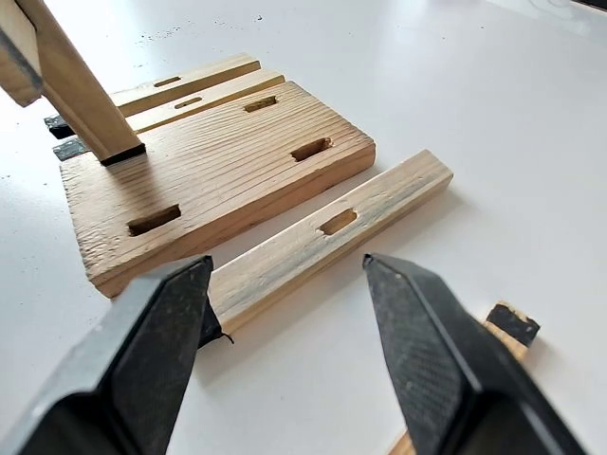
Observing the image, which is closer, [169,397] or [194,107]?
[169,397]

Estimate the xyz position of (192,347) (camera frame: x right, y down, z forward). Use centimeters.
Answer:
(-3.1, 3.0, 8.4)

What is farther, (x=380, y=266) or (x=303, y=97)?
(x=303, y=97)

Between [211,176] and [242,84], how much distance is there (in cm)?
13.3

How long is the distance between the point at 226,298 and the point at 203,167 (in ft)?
0.352

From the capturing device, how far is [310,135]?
0.753 ft

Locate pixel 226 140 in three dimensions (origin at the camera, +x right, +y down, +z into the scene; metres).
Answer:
(-0.057, -0.082, 0.230)

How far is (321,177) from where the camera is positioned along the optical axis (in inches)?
8.32

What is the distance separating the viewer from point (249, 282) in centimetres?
16.0

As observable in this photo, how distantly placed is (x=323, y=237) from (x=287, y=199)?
0.047 m

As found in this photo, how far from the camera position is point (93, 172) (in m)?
0.213

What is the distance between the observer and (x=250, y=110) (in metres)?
0.263

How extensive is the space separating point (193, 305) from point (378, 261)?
58mm

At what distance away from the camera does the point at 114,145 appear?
21.1 cm

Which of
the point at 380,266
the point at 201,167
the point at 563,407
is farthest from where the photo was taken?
the point at 201,167

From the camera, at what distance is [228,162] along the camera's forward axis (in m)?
0.214

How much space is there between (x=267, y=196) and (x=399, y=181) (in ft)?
0.307

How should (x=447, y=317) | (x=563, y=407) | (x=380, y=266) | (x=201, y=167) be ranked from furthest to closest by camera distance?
1. (x=201, y=167)
2. (x=563, y=407)
3. (x=380, y=266)
4. (x=447, y=317)

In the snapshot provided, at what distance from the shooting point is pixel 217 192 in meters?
0.196

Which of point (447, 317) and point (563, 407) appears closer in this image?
point (447, 317)

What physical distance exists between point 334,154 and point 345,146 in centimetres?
1.3

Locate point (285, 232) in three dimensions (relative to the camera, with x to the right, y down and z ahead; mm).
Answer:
(-8, -7, 177)

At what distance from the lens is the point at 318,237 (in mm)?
176
